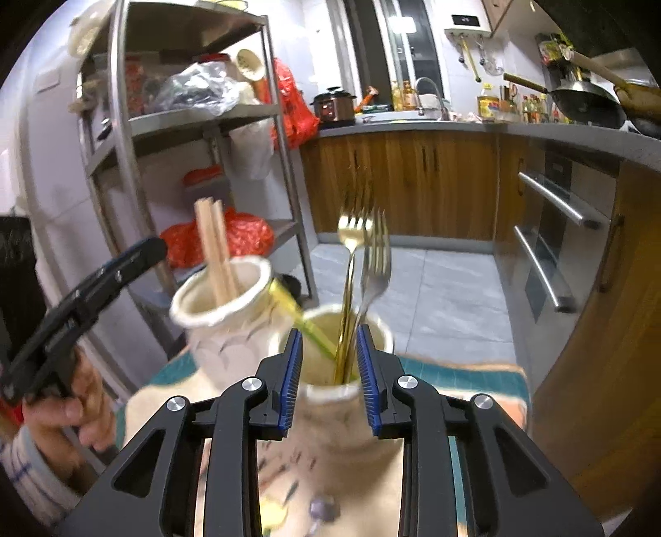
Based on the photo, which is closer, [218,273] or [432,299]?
[218,273]

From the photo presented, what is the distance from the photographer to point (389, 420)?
0.221 feet

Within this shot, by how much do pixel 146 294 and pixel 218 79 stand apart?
0.582 m

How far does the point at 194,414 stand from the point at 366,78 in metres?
2.286

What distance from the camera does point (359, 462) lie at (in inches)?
7.07

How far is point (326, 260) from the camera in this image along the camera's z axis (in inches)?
63.41

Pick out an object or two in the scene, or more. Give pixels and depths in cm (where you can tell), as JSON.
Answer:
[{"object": "yellow-green utensil", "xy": [302, 318], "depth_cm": 18.0}, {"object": "chopstick jar", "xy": [231, 326], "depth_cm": 15.1}, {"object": "patterned cloth", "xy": [455, 384], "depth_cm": 22.4}, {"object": "silver fork", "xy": [378, 264], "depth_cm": 16.9}, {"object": "gold fork", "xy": [351, 264]}]

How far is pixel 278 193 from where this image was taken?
136.8 centimetres

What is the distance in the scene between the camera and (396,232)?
5.100 feet

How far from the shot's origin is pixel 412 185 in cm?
135.6

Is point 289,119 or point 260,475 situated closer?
point 260,475

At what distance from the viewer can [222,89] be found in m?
0.468

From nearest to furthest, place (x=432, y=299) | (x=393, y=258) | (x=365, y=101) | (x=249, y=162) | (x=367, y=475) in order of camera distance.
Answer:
(x=367, y=475), (x=249, y=162), (x=432, y=299), (x=393, y=258), (x=365, y=101)

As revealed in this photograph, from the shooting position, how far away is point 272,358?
0.324ft

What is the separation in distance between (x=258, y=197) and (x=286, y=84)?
65.5 centimetres

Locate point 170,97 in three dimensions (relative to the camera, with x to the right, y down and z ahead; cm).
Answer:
(-36.9, -40.4, 39.0)

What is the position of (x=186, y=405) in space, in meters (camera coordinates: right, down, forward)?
(-0.046, 0.043, 0.064)

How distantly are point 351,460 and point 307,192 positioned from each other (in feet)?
5.406
